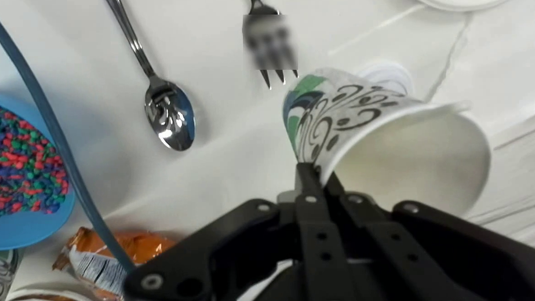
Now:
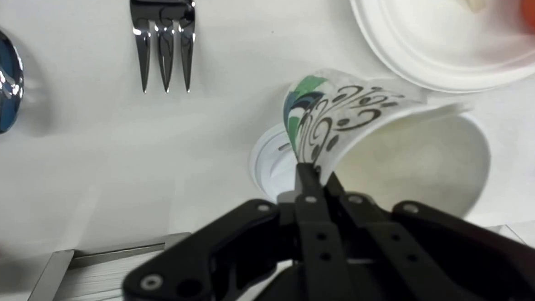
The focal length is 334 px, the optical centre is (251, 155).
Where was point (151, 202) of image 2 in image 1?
[284, 168]
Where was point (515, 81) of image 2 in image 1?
out of view
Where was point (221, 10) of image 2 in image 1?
[303, 14]
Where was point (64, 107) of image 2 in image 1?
[215, 119]
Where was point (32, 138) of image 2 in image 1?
[199, 148]
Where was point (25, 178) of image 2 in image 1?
[199, 177]
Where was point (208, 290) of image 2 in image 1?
on the gripper
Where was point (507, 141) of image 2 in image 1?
out of view
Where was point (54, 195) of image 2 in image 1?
[219, 184]
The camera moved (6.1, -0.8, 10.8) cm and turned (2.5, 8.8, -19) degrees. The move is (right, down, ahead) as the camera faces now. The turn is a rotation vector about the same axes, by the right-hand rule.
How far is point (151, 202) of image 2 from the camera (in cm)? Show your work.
Same point in image 1: (284, 168)
Lens distortion: small
Corrected for the turn = (284, 168) rotated by (-2.5, -8.8, 19) degrees = (225, 184)
Shift in x = 225 − 151 = 74 px
Pixels from centre = 225 − 251 = -26 px
Depth = (focal length × move right − pixels from centre × move ahead) / shift = (334 × 6.1 − (-26) × 10.8) / 74 = (2037.4 − (-280.8)) / 74 = 2318.2 / 74 = 31.3 cm
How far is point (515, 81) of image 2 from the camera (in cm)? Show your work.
Same point in image 1: out of view, so can't triangulate
Depth ≈ 26.8 cm
